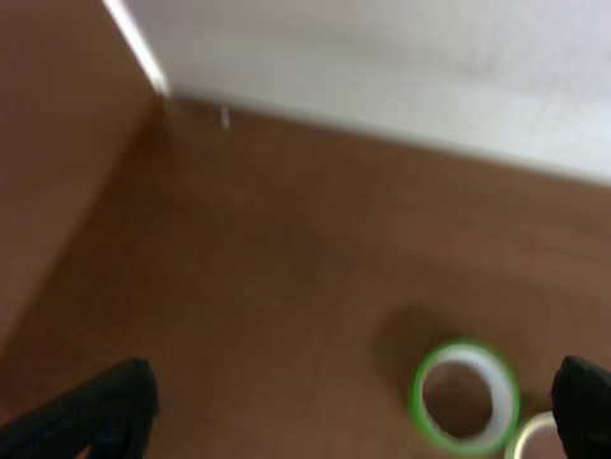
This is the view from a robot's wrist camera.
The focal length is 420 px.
fingertip-to-tape roll seen at (467, 352) lateral offset - right 101mm
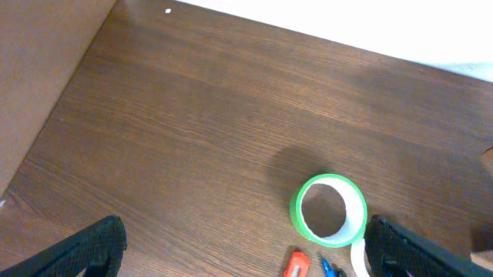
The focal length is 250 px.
fingertip-to-tape roll seen at (350, 233) lateral offset - right 132mm
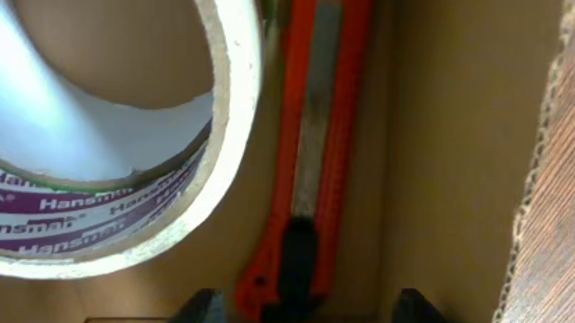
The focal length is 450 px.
fingertip-to-tape roll lateral offset - left 66mm
